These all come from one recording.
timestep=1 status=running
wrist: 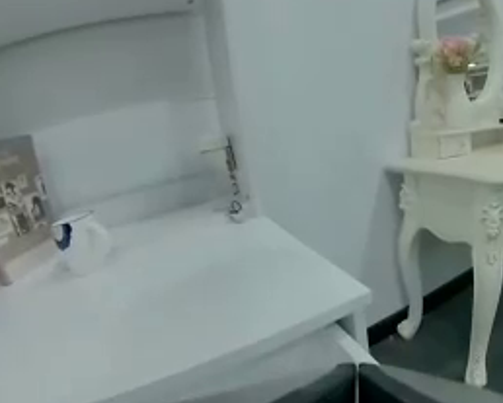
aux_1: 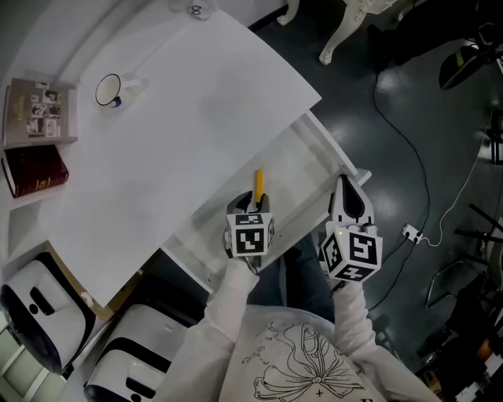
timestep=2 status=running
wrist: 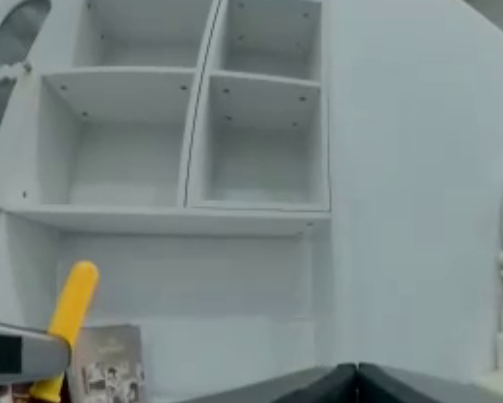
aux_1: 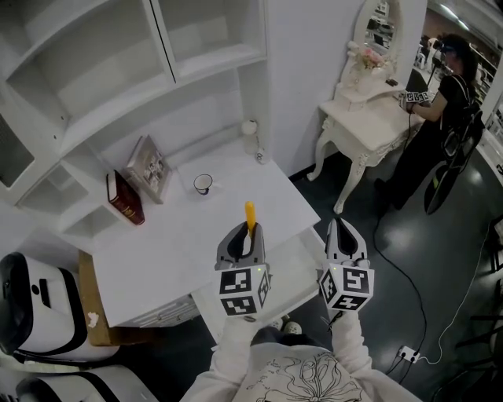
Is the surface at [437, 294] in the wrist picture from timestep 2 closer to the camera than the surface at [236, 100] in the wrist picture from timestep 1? No
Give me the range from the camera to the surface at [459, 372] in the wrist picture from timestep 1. ~84.2cm
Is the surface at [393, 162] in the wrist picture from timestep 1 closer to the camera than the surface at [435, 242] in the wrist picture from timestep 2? No
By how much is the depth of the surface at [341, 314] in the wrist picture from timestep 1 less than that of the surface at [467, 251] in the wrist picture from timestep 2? 54.8cm
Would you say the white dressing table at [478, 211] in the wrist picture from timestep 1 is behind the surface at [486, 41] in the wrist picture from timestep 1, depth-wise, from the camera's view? No
